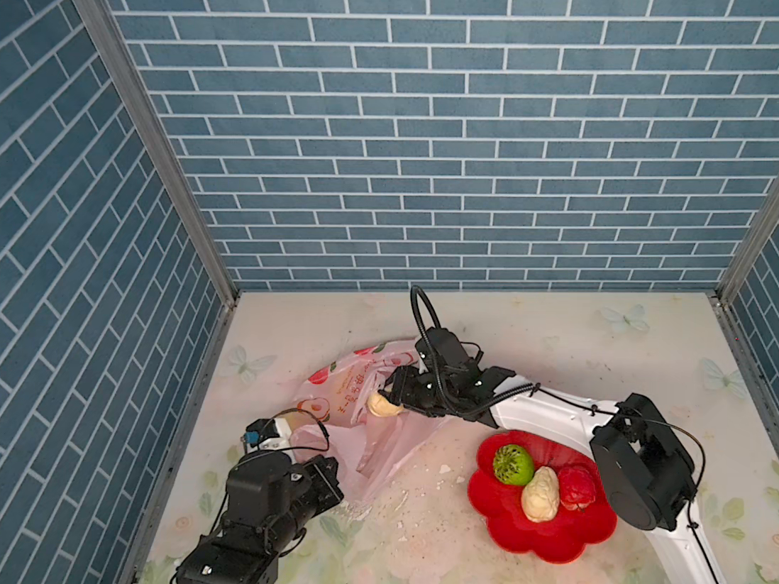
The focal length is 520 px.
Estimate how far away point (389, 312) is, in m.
1.22
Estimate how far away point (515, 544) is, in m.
0.82
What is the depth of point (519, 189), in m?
1.05
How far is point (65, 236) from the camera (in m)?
0.74
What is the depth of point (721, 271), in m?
1.25
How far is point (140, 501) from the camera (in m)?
0.93
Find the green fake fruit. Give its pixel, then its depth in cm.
(514, 465), 87.8 cm
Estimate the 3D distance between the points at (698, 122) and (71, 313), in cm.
107.4
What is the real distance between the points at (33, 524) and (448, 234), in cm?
84.8
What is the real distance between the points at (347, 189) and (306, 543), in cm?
67.1
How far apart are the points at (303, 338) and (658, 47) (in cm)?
87.3
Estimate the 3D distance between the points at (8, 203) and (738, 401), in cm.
123.7
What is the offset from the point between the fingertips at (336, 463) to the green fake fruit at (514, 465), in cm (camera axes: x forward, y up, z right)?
9.9, -2.8, 27.5
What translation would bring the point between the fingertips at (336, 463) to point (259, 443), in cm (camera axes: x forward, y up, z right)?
-11.4, 5.1, -7.2
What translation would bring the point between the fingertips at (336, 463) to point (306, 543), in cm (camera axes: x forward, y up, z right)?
8.9, -15.6, -7.0
